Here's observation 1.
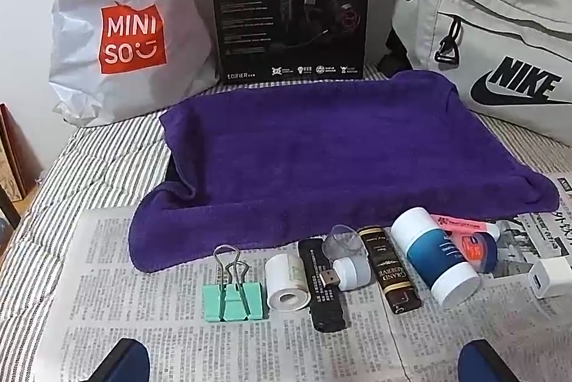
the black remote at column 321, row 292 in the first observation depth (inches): 10.1
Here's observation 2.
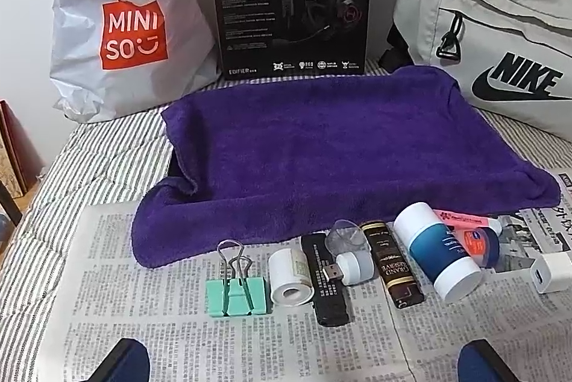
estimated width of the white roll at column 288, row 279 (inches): 1.1
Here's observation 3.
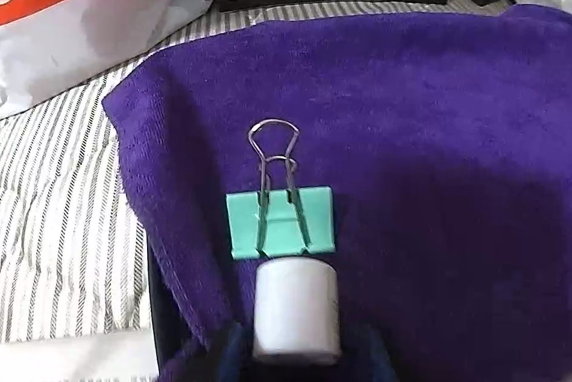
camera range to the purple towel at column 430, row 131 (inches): 7.3
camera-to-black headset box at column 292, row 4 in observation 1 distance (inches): 16.6
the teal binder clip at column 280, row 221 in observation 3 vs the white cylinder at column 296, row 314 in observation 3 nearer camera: white cylinder
